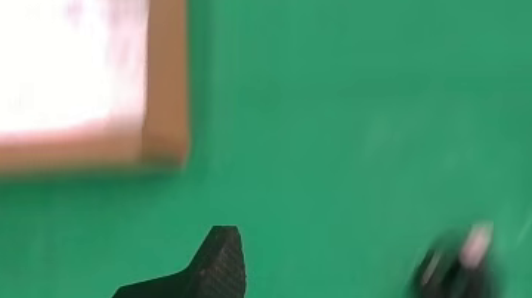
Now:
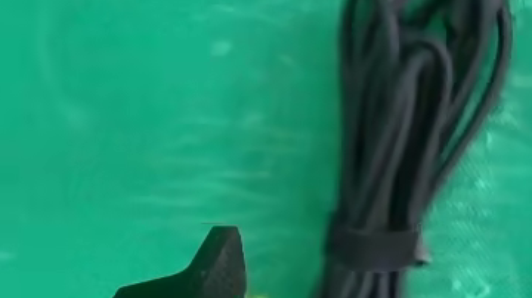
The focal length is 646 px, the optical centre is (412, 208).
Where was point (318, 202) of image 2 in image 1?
out of view
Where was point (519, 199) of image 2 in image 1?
out of view
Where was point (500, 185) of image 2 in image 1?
out of view
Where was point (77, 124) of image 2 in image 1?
out of view
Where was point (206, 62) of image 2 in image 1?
out of view
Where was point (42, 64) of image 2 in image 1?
out of view
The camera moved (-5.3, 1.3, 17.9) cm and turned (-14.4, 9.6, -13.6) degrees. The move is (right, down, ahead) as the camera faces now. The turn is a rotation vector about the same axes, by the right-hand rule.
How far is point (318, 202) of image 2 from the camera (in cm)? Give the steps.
Match in image 1: out of view, so can't triangulate
Estimated depth ≈ 20.7 cm
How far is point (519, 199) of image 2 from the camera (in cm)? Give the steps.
Match in image 1: out of view, so can't triangulate
Estimated depth ≈ 21.0 cm
